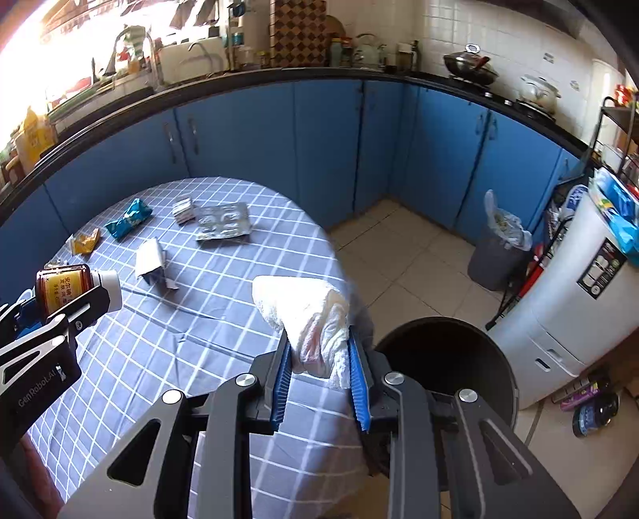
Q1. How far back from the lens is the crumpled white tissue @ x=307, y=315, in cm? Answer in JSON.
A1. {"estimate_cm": 11.0}

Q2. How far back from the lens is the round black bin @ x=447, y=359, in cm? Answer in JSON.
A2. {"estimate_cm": 32.0}

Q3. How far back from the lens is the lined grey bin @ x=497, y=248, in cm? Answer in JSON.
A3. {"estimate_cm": 83.1}

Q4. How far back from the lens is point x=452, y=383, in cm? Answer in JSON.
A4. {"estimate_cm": 33.1}

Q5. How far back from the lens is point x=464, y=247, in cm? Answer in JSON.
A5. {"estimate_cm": 117.1}

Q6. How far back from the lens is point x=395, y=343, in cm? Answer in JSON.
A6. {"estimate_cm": 28.2}

